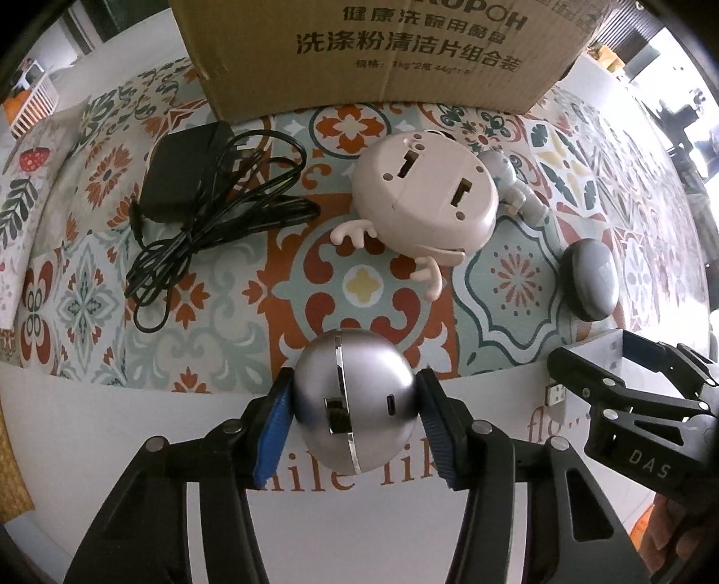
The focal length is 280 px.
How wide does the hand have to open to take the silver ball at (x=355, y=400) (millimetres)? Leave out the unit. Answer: 48
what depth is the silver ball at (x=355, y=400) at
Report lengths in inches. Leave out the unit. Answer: 3.8
